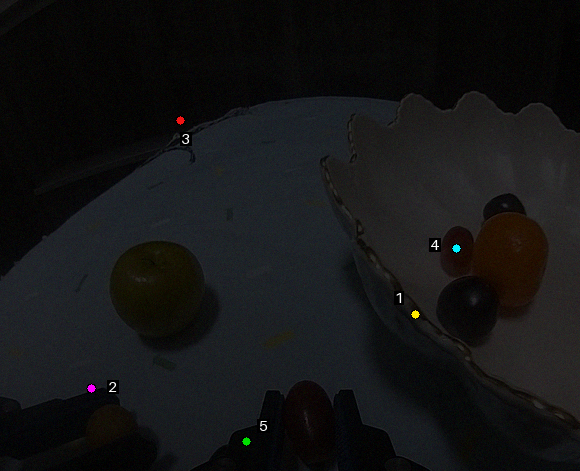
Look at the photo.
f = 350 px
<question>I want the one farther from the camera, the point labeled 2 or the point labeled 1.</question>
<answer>the point labeled 2</answer>
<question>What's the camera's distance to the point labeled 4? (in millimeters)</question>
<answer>163mm</answer>
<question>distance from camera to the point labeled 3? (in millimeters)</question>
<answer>532mm</answer>
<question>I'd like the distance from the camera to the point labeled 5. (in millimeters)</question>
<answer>82mm</answer>
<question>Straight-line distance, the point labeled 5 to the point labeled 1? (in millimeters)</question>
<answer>58mm</answer>
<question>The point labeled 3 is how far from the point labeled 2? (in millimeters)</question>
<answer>480mm</answer>
